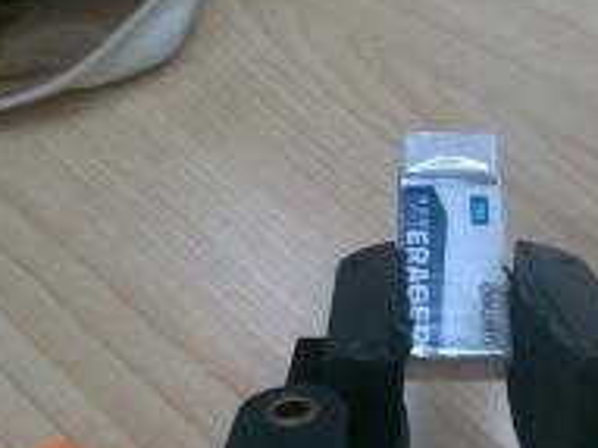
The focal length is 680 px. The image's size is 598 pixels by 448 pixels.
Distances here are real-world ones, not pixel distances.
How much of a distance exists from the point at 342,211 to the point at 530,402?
0.10m

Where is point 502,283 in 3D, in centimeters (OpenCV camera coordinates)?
(2.7, 0.8, 8.6)

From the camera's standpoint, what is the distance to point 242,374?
155 millimetres

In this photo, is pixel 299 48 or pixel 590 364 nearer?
pixel 590 364

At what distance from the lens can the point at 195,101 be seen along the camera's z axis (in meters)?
0.21

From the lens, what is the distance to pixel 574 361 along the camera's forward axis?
0.224ft

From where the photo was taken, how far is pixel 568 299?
0.08 m

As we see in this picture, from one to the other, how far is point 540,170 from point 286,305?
73mm

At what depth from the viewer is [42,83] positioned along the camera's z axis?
0.21 m

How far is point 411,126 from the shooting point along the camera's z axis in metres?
0.19

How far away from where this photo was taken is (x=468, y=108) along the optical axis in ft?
0.61

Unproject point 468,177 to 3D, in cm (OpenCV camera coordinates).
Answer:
(2.4, -0.7, 9.3)

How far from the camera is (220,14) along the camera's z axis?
231 mm

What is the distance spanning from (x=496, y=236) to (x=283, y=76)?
0.431ft

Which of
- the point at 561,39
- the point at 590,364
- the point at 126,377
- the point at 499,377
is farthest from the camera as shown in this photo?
the point at 561,39

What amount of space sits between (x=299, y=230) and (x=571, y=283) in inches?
3.87

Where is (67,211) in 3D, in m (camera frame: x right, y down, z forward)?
(-0.061, -0.003, 0.194)

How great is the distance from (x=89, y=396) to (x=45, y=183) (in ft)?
0.23

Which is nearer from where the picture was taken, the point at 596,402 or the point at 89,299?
the point at 596,402

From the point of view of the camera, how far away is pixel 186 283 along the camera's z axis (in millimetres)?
172

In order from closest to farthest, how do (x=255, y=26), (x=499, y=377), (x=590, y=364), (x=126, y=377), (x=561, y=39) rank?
(x=590, y=364) → (x=499, y=377) → (x=126, y=377) → (x=561, y=39) → (x=255, y=26)

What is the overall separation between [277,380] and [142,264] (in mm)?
49

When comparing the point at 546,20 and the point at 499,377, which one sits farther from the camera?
the point at 546,20
